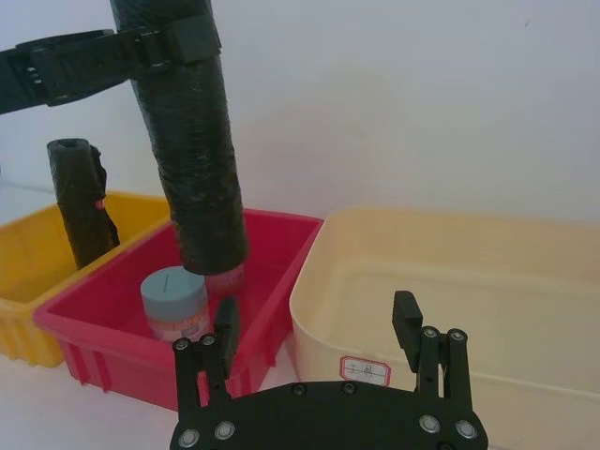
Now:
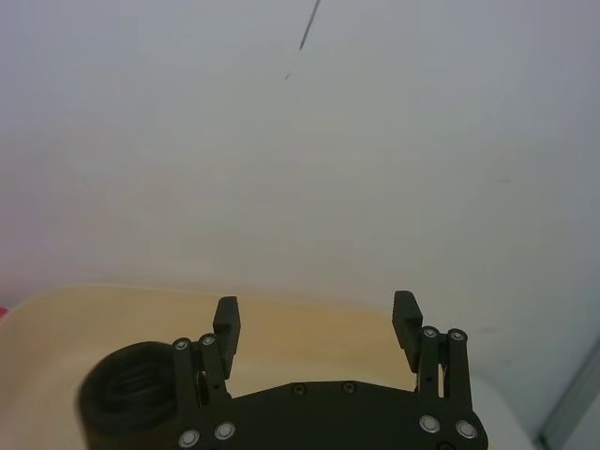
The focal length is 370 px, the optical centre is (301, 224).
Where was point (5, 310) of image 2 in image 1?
[323, 222]
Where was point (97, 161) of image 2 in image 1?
[365, 122]
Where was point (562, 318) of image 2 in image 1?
out of view
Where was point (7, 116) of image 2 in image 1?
[309, 98]
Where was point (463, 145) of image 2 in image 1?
out of view
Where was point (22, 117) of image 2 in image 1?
[318, 97]
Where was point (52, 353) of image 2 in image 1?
[342, 260]
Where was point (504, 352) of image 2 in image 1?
out of view
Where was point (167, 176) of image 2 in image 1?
[417, 127]
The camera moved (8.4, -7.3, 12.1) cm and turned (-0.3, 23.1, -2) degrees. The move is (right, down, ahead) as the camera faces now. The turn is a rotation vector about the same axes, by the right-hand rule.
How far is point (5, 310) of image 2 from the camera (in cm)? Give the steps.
In image 1: (323, 222)
Lens distortion: small
Corrected for the turn = (323, 222) rotated by (0.3, -23.1, 2) degrees = (169, 218)
Shift in x = 169 − 5 = 164 px
Pixels from centre = 169 − 301 = -132 px
Depth = (focal length × move right − pixels from centre × move ahead) ÷ shift = (370 × 8.4 − (-132) × 12.1) ÷ 164 = (3108 − (-1597.2)) ÷ 164 = 4705.2 ÷ 164 = 28.7 cm
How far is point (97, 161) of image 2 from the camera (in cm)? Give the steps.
In image 1: (365, 122)
Lens distortion: small
Corrected for the turn = (365, 122) rotated by (0.3, -23.1, 2) degrees = (217, 118)
Shift in x = 217 − 97 = 120 px
Pixels from centre = 217 − 301 = -84 px
Depth = (focal length × move right − pixels from centre × move ahead) ÷ shift = (370 × 8.4 − (-84) × 12.1) ÷ 120 = (3108 − (-1016.4)) ÷ 120 = 4124.4 ÷ 120 = 34.4 cm
